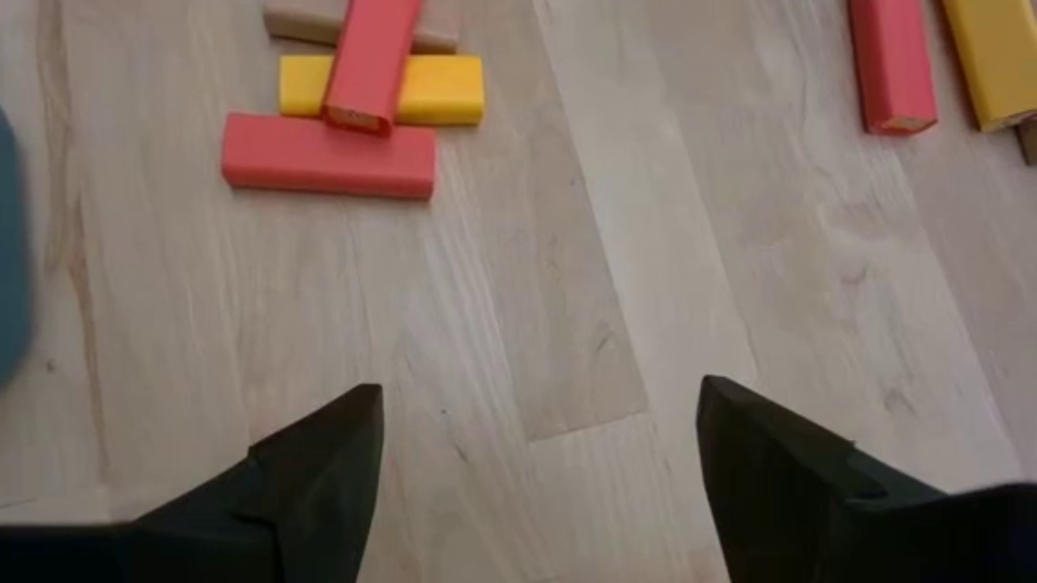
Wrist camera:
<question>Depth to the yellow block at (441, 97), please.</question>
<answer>22 cm</answer>
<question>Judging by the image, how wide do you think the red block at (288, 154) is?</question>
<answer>2 cm</answer>
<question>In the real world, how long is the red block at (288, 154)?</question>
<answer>7 cm</answer>
